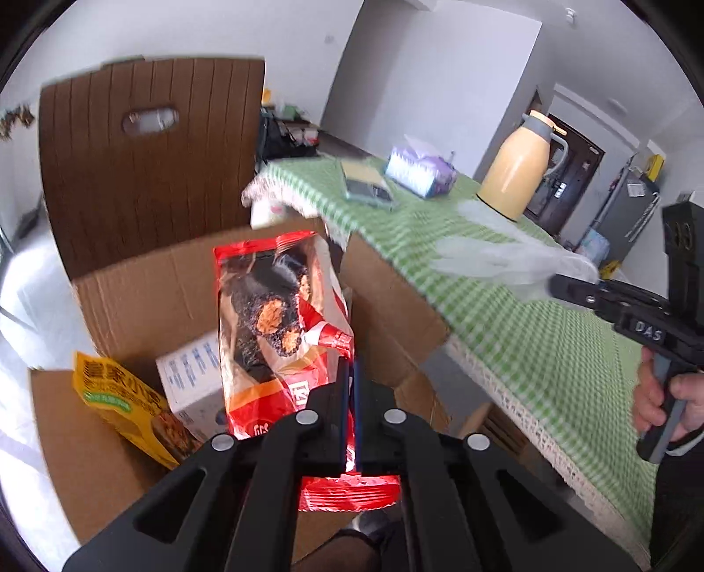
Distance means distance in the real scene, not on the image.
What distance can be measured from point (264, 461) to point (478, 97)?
3293 mm

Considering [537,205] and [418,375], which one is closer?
[418,375]

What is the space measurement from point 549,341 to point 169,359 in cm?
41.1

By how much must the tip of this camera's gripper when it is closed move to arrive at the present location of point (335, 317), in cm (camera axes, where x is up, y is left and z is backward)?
(2.4, 0.7, -0.5)

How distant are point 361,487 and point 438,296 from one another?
0.612 ft

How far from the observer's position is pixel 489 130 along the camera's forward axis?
2181mm

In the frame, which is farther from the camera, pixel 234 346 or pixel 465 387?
pixel 465 387

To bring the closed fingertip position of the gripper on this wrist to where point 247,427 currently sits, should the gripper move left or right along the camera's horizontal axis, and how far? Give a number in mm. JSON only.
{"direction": "left", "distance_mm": 46}

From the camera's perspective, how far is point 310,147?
1.450 meters

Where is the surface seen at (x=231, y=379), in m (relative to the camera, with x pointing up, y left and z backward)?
(-0.040, 0.057, -0.118)

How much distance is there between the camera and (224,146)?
1.196ft

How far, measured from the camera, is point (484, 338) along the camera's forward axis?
0.222m

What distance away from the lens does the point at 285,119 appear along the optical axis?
1.759 metres

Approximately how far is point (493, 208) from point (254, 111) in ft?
1.957

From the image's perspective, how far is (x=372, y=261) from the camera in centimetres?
28.1

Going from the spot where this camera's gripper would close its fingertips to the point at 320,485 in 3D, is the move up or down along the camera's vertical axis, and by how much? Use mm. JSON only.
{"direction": "down", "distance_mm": 47}

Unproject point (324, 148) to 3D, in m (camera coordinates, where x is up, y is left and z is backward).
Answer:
(1.922, 0.319, -3.142)

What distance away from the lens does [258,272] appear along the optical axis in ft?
0.488

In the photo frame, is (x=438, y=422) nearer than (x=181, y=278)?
No

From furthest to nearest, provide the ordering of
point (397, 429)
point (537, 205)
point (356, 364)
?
point (537, 205)
point (356, 364)
point (397, 429)

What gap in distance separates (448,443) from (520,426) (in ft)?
0.708

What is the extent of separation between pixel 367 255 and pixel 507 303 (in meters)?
0.170

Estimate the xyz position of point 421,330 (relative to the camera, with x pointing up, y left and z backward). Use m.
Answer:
(-0.034, -0.072, -0.265)

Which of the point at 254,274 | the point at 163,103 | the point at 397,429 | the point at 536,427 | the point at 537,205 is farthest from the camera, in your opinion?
the point at 537,205

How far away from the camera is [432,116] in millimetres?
2548

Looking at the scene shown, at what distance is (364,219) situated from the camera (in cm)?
29.8

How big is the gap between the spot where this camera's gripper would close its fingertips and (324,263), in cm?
5.9
